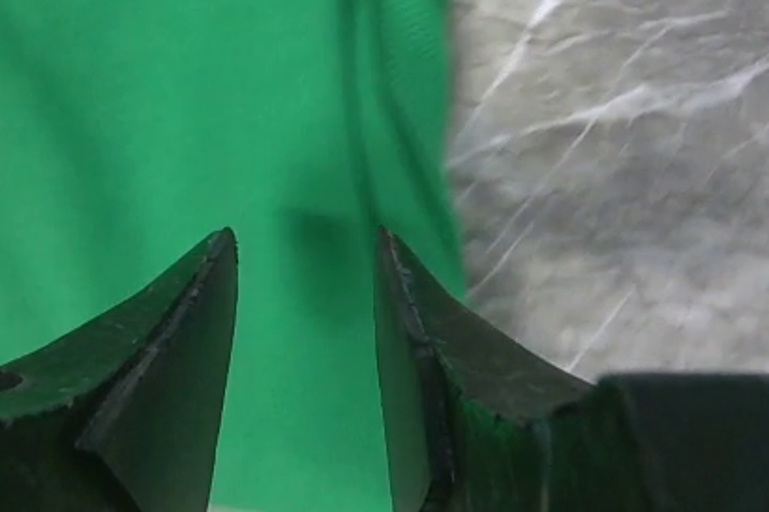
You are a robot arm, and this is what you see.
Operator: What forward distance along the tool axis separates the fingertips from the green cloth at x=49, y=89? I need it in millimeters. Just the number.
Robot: 49
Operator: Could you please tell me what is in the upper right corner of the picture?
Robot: A grey marble-patterned surface
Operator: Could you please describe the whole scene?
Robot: A dark two-fingered gripper is open above a green cloth that has a few folds near its right edge. To the right of the cloth is a grey, marble-patterned surface with white veins.
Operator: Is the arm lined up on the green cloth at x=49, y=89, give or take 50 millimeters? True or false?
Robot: False.
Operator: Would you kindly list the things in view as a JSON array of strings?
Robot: ["green cloth", "grey marble-patterned surface", "dark gripper fingers"]
